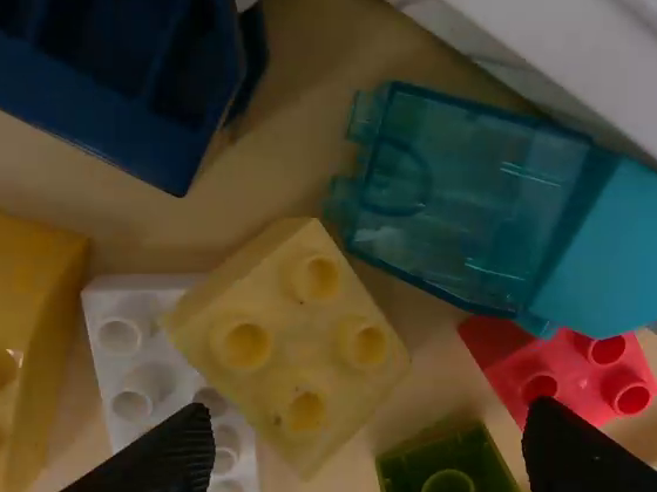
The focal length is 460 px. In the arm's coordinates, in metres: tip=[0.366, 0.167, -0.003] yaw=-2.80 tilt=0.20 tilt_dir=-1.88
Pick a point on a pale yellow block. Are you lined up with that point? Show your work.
Pale yellow block: pixel (289, 347)
Spot straight below the gripper: (368, 425)
Error right in the image ≈ -0.014 m
Error up in the image ≈ 0.019 m
Image right, in the arm's axes = (cos(yaw), sin(yaw)) = (cos(-2.80), sin(-2.80)) = (-0.942, -0.335)
Image up, in the arm's axes = (-sin(yaw), cos(yaw)) = (0.335, -0.942)
Move = error right · image right + error up · image up = -0.014 · (-0.942, -0.335) + 0.019 · (0.335, -0.942) = (0.020, -0.013) m
Target = tip + move = (0.366, 0.167) + (0.020, -0.013) = (0.386, 0.154) m
Distance to move = √(0.020² + (-0.013)²) = 0.024 m
Lined up (within 0.02 m)? 0.024 ≥ 0.02, so no
